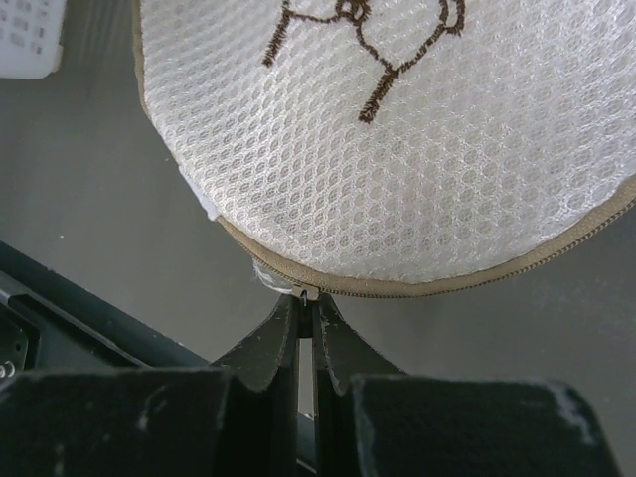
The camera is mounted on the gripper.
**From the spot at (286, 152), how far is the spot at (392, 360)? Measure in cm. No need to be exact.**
12 centimeters

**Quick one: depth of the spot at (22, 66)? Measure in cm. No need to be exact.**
26 centimeters

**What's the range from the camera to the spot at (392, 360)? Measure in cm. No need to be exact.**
19 centimeters

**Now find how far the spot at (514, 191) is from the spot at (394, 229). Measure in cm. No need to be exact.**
3 centimeters

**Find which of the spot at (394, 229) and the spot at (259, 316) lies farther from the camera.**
the spot at (259, 316)

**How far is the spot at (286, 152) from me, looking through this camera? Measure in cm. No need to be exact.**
12 centimeters

